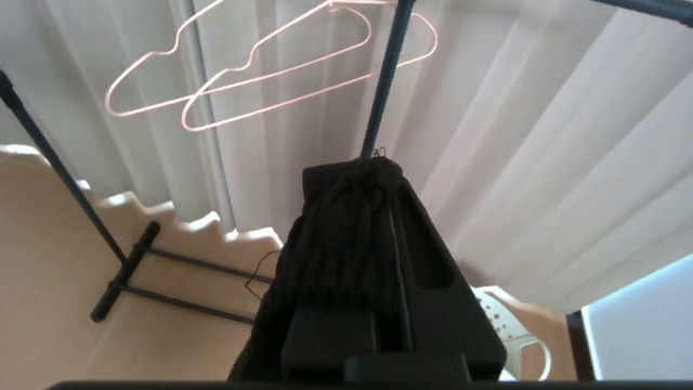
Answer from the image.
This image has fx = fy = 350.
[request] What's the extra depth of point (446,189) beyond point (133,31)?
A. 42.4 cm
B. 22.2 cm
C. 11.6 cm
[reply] B
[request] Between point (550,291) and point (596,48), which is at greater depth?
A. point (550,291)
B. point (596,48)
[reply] A
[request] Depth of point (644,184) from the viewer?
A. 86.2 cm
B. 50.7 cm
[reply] A
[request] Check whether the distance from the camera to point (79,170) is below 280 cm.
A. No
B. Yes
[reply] B
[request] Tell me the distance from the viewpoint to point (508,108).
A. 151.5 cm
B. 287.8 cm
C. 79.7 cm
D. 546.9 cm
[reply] C
